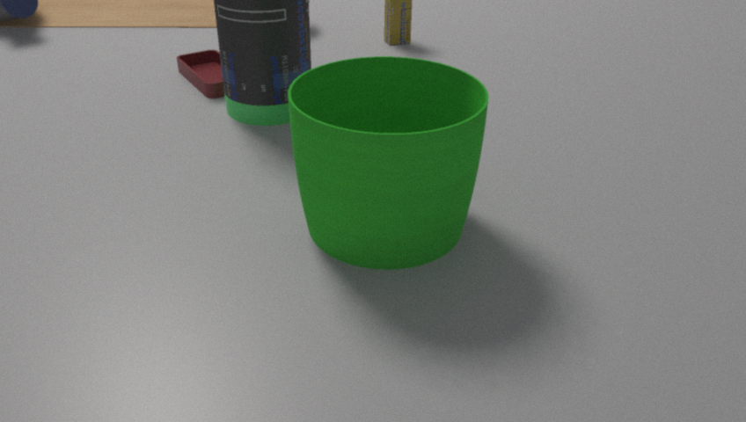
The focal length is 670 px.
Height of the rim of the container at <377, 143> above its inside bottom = 7 cm
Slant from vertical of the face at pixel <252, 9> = 0 deg
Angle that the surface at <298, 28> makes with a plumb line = 0 deg
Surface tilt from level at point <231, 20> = 90 deg
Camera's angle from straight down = 57 deg
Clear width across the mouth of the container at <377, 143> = 9 cm
